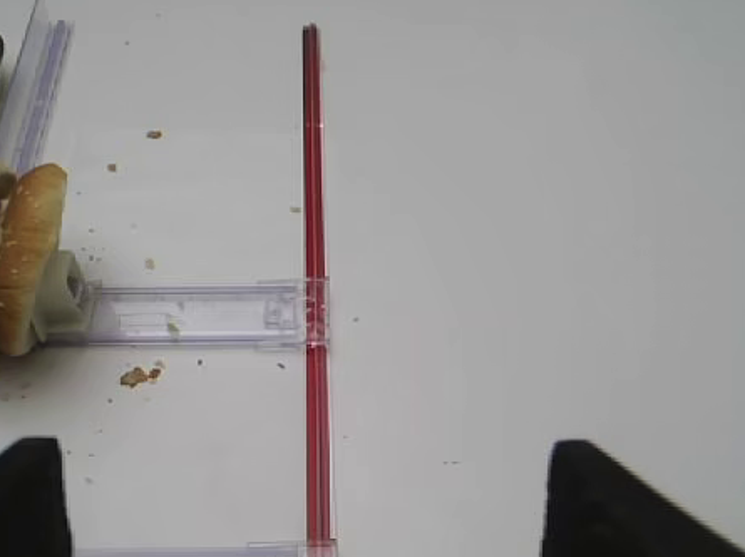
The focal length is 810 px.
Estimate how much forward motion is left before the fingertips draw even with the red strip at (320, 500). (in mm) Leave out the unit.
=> 189
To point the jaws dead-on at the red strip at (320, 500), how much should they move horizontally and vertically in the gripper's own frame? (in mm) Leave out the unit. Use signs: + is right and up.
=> 7, -143
